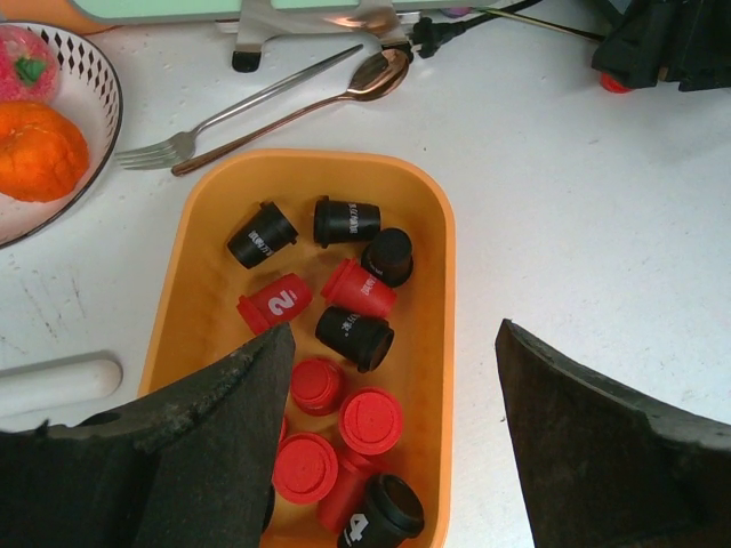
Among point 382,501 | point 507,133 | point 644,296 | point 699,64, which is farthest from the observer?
point 507,133

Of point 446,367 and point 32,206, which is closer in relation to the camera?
point 446,367

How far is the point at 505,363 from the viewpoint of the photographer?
0.134m

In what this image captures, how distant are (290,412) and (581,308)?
0.211m

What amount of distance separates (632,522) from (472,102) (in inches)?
13.97

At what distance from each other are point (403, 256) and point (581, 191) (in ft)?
0.537

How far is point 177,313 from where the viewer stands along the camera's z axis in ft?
0.845

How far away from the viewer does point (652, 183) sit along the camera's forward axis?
0.344 m

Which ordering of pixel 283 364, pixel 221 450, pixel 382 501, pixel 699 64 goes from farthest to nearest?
pixel 699 64, pixel 382 501, pixel 283 364, pixel 221 450

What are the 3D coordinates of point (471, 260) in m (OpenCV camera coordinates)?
(0.076, -0.011, 0.324)

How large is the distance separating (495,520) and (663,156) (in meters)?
0.301

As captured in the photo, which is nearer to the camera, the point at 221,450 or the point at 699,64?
the point at 221,450

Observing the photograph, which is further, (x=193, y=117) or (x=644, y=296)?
(x=193, y=117)

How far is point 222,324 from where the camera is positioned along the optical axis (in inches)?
11.95

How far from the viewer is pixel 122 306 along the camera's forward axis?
31.5 centimetres

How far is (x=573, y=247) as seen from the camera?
0.327 meters

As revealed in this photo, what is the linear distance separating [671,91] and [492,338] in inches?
10.56

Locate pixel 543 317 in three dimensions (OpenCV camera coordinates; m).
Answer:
(0.123, 0.029, 0.310)

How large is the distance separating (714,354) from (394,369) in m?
0.218

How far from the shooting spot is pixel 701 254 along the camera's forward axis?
324 mm

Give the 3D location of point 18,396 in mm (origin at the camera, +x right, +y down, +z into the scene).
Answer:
(-222, 77, 283)

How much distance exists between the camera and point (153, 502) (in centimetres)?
6.2

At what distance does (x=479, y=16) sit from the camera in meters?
0.394
